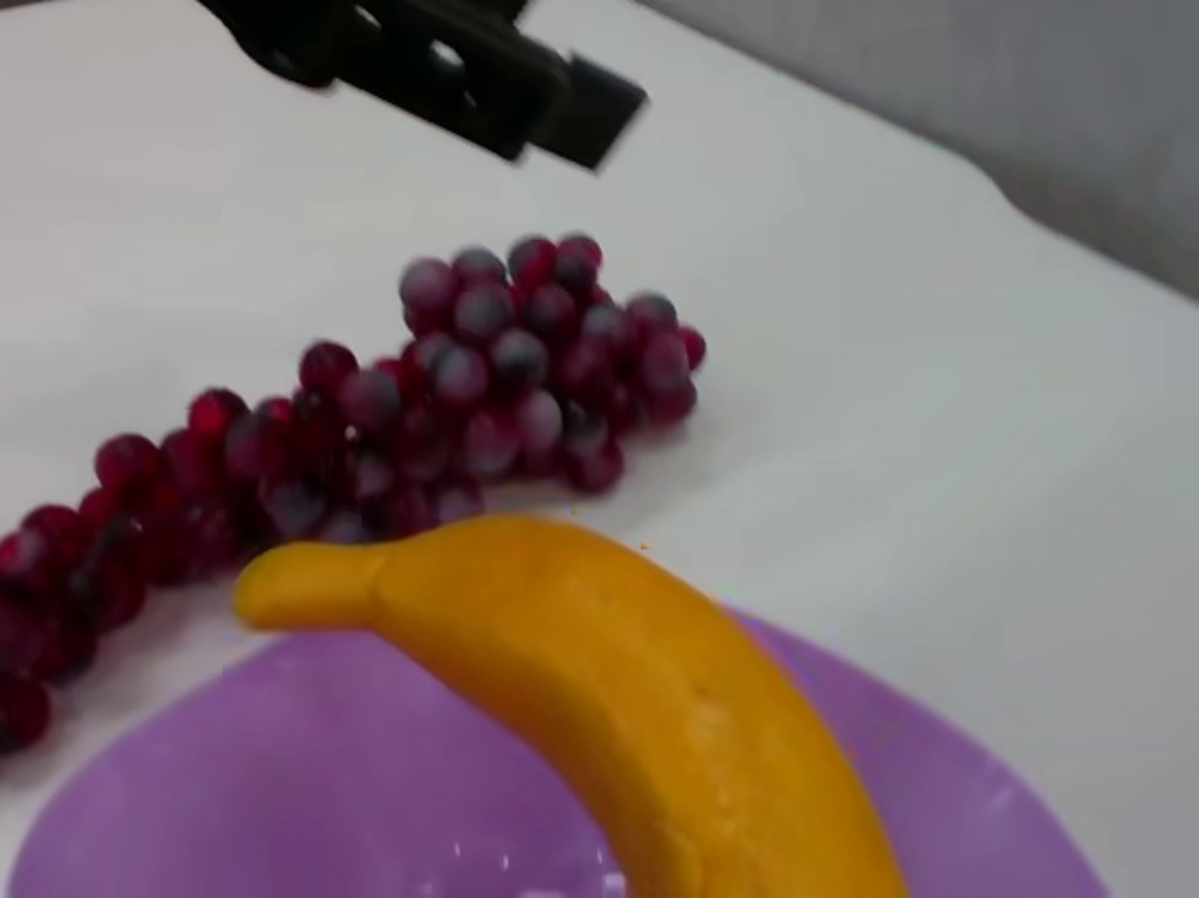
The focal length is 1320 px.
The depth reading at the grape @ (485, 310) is 41.3 centimeters.
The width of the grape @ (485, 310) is 2.0 centimeters.
